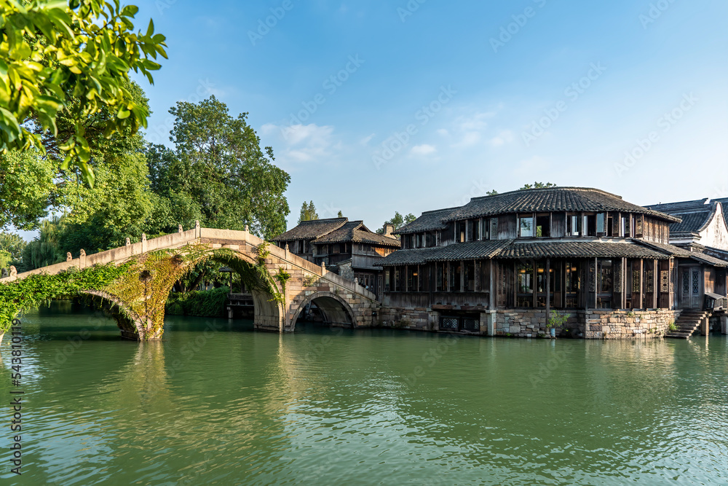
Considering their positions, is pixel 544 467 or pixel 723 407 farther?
pixel 723 407

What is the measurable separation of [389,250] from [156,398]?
33523 millimetres

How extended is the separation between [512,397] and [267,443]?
7.77m

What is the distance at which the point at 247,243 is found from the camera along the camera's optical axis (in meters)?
28.9

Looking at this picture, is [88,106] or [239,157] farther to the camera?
[239,157]

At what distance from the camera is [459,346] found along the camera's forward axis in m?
24.6

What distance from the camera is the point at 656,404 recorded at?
13.6 metres

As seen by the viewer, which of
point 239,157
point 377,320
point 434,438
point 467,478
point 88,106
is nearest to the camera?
point 88,106

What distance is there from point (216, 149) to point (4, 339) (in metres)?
25.2

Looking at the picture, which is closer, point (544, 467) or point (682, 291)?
point (544, 467)

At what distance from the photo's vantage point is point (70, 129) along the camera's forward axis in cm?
1891

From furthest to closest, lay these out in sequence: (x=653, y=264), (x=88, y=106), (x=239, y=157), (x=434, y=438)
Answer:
(x=239, y=157)
(x=653, y=264)
(x=434, y=438)
(x=88, y=106)

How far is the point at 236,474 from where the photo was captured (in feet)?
28.5

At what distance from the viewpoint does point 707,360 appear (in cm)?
2073

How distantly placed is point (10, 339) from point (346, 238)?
25.5 metres

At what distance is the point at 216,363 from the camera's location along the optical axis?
64.5 ft

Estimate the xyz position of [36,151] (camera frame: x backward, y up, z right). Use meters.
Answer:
(-18.80, 3.69, -13.25)

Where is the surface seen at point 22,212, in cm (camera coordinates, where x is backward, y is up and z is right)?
(-1939, 128, -1425)

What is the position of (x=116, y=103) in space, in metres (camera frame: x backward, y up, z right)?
(-4.48, 1.34, -2.38)

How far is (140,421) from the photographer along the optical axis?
11523mm

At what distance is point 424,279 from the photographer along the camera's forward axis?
108 feet

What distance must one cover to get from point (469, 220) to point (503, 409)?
65.4 feet

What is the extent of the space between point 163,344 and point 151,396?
11.8m
